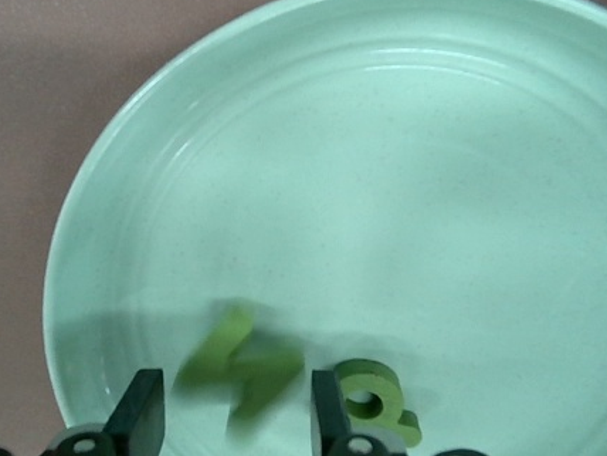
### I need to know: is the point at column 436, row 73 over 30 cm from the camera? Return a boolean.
False

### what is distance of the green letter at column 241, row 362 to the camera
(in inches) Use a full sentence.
The green letter at column 241, row 362 sits 6.8 in from the camera.

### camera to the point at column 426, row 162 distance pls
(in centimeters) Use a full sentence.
From the viewpoint of this photo, the point at column 426, row 162 is 15.6 cm away.

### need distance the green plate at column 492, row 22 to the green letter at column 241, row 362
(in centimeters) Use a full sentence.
A straight line from the green plate at column 492, row 22 to the green letter at column 241, row 362 would be 11.9 cm long.

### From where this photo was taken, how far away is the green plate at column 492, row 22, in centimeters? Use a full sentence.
The depth of the green plate at column 492, row 22 is 13.0 cm.

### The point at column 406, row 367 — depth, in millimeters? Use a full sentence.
The point at column 406, row 367 sits 178 mm from the camera.

